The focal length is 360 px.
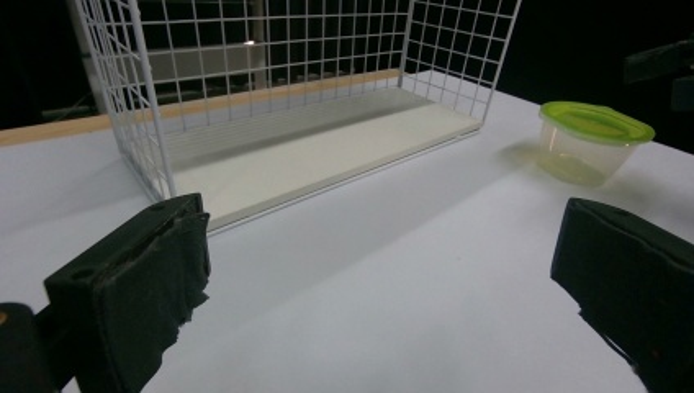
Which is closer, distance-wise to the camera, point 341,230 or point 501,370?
point 501,370

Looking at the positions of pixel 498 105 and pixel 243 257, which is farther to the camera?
pixel 498 105

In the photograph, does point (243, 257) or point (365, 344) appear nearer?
point (365, 344)

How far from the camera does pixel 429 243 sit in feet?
0.917

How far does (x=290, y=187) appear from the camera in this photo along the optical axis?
0.994ft

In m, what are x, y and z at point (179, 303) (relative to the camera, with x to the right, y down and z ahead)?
(-0.035, 0.022, 0.074)

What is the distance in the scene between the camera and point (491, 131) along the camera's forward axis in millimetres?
484

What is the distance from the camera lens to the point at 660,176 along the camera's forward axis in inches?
16.34

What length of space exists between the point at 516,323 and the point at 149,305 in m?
0.221

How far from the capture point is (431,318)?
22.1cm

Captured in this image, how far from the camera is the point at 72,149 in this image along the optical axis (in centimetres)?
35.1

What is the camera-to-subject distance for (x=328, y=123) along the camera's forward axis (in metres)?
0.419

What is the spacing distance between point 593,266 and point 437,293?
0.544ft

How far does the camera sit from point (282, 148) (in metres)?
0.360

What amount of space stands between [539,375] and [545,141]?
269 millimetres

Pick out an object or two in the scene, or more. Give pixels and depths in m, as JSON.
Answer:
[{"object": "container", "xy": [593, 140], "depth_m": 0.334}]

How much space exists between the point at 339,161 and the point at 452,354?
8.04 inches

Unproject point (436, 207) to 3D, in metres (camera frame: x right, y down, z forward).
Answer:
(0.080, 0.009, 0.322)
